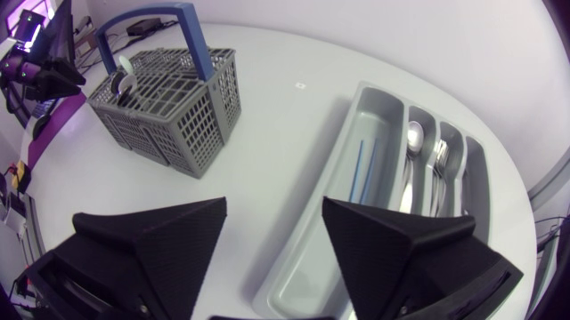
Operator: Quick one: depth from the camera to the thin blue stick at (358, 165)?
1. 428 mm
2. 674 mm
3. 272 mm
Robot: 3.
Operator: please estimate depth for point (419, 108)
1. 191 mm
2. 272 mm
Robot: 2.
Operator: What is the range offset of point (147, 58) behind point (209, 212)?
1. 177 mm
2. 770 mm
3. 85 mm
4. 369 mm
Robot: 1.
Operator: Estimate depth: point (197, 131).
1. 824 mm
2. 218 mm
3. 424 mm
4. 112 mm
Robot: 2.
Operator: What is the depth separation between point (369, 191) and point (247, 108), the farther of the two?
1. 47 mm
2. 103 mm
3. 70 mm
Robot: 2.
